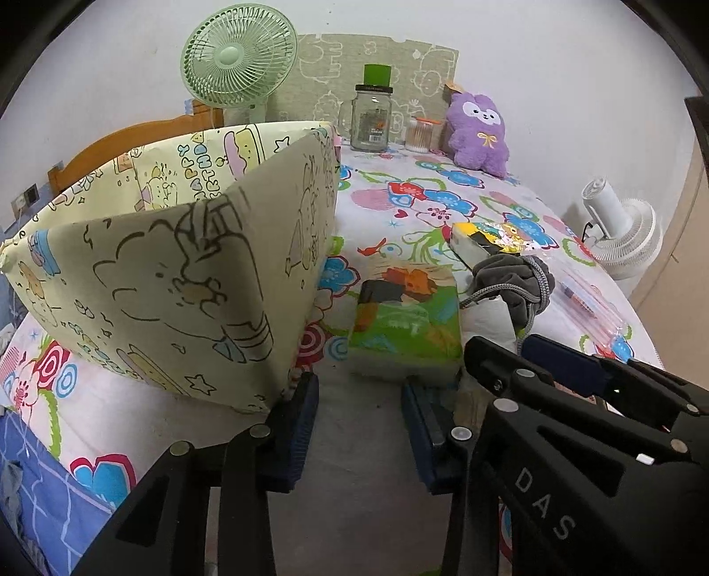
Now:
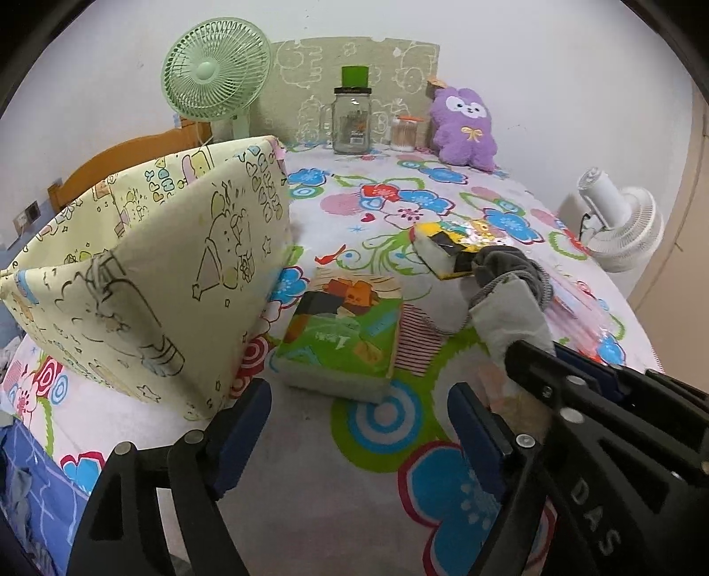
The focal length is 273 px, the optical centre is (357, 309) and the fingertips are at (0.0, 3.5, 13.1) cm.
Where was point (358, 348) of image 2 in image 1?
[431, 335]
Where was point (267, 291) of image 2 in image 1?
[317, 278]
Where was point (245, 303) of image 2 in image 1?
[310, 287]
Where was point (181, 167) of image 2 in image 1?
[223, 143]
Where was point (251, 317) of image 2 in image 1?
[309, 303]
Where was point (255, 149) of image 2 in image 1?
[323, 130]
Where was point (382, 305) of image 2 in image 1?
[441, 293]
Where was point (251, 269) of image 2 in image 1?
[317, 252]
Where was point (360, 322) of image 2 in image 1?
[426, 309]
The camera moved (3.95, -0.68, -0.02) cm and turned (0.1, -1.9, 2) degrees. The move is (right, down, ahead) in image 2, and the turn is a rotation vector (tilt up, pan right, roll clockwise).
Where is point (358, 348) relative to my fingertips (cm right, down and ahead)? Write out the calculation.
Same point in image 1: (431, 335)
Lens distortion: small
Without the rotation = (431, 335) rotated by (-0.1, 1.9, -2) degrees = (442, 333)
Disparity in x = 442 - 358 = 84 px
Pixels from centre = 442 - 357 = 85 px
Depth = (focal length · move right - pixels from centre · move ahead) / disparity = (273 · 3.95 - 85 · (-0.02)) / 84 = (1078.35 - (-1.7)) / 84 = 1080.05 / 84 = 12.9 cm
Right of the camera = (x - centre x) · depth / focal length = (358 - 357) · 12.9 / 273 = 0.0 cm
Down from the camera = (y - centre y) · depth / focal length = (348 - 309) · 12.9 / 273 = 1.8 cm
From the fingertips = (right, down, depth) - fingertips = (0.0, 1.8, 12.9) - (0.0, 3.5, 13.1) = (0.0, -1.7, -0.2) cm
Between the fingers? maybe
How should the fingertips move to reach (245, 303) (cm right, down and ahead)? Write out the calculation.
Same point in image 1: (310, 287)
Lens distortion: too large to triangulate
Estimated depth ≈ 13.5 cm
Right of the camera ≈ -5.9 cm
Down from the camera ≈ -0.4 cm
From the fingertips = (right, down, depth) - fingertips = (-5.9, -0.4, 13.5) - (0.0, 3.5, 13.1) = (-5.9, -3.9, 0.4) cm
Between the fingers? no
